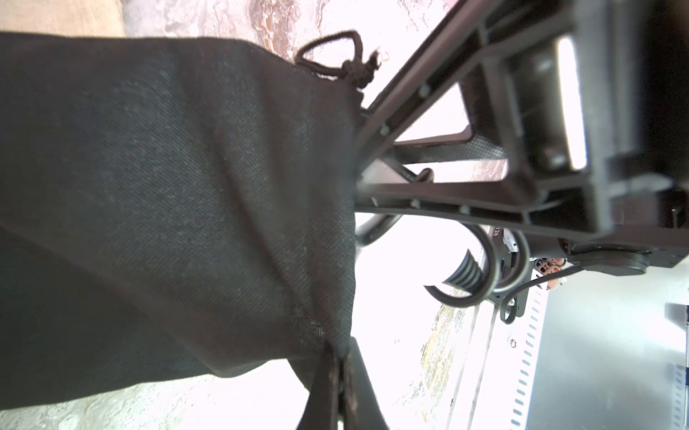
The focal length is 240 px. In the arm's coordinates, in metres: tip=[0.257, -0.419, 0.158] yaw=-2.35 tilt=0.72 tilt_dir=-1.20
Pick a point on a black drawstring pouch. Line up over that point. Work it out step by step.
Black drawstring pouch: pixel (178, 151)
Where the gripper would land: (289, 295)
Gap right in the picture ≈ -0.060 m
Gap up in the picture ≈ 0.065 m
Picture right, in the arm's axes = (cos(yaw), sin(yaw)) = (cos(-2.35), sin(-2.35)) = (-0.703, -0.711)
Picture up, in the arm's axes = (-sin(yaw), cos(yaw)) = (0.711, -0.703)
Move = gap right · picture right + gap up · picture up = -0.060 · (-0.703, -0.711) + 0.065 · (0.711, -0.703) = (0.088, -0.003) m
New position = tip + move = (0.257, -0.419) + (0.088, -0.003) = (0.345, -0.422) m
Length of the move = √(0.088² + (-0.003)²) = 0.088 m
Lined up before the move (within 0.02 m)? 0.088 ≥ 0.02, so no
